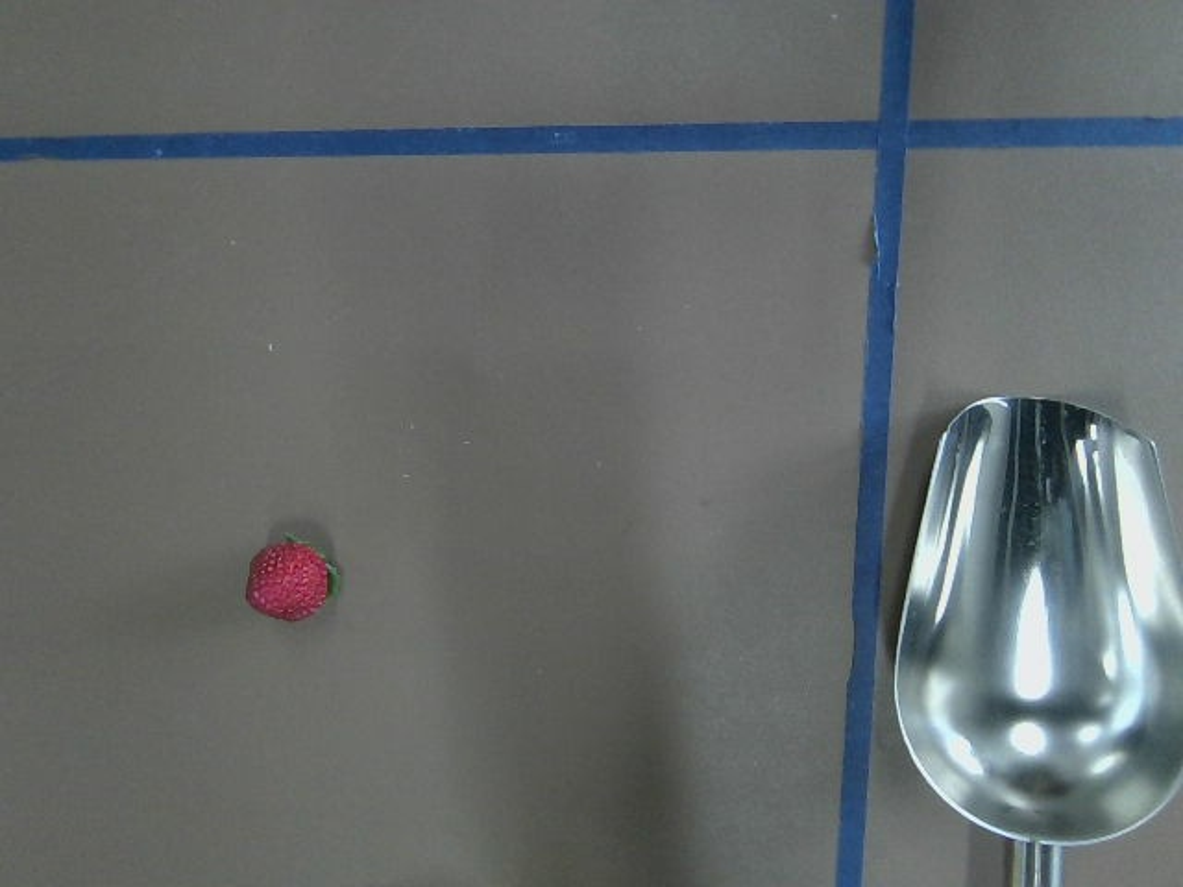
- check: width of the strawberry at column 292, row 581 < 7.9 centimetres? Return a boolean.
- true
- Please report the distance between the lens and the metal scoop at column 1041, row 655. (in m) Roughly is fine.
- approximately 0.30 metres
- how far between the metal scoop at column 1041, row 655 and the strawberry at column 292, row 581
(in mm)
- approximately 280 millimetres
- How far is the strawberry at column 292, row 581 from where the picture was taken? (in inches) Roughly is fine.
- approximately 13 inches
